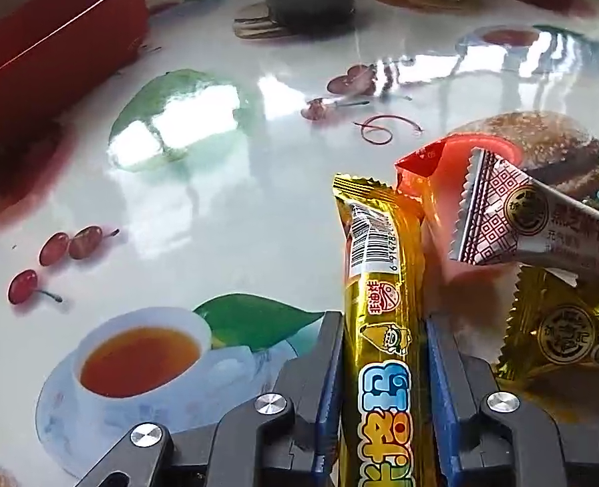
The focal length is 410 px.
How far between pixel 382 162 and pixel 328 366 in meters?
0.11

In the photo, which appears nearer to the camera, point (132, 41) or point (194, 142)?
point (194, 142)

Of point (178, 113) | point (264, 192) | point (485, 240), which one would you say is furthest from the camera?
point (178, 113)

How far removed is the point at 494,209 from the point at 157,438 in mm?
101

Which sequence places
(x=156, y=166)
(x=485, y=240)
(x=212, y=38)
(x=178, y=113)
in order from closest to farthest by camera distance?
(x=485, y=240) < (x=156, y=166) < (x=178, y=113) < (x=212, y=38)

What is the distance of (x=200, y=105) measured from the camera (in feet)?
0.72

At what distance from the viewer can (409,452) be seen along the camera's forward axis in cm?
8.6

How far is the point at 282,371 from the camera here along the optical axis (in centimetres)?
9.6

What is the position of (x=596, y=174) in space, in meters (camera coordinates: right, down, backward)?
(0.138, -0.032, -0.153)

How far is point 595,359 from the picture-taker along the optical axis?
3.78 inches

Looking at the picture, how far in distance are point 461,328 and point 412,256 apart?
3.3 cm

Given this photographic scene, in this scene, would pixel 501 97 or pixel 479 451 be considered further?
pixel 501 97

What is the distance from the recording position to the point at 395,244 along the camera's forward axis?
12.0 centimetres

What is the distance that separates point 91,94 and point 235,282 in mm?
198

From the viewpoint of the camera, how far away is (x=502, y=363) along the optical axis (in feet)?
0.37

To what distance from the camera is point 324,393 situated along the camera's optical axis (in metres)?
0.09

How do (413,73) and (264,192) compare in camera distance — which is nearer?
(264,192)

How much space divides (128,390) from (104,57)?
0.756ft

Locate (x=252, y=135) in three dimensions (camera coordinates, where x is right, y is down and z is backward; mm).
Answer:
(-24, -52, -196)

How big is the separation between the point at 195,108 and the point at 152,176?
0.05 metres

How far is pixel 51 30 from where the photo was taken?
0.33 meters

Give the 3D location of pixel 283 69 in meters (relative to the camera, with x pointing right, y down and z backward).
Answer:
(-0.012, -0.102, -0.229)

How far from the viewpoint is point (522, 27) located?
0.780 ft
